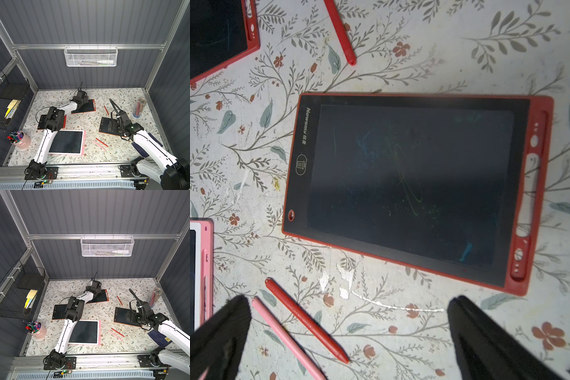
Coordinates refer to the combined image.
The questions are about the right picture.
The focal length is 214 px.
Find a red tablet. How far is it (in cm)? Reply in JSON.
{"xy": [410, 183], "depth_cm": 19.1}
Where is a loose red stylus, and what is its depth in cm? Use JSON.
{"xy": [306, 320], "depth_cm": 21.8}
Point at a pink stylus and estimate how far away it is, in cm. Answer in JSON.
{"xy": [285, 335], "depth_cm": 22.6}
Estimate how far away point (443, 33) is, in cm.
19.0
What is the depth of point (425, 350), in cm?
18.5
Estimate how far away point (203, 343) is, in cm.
6.7
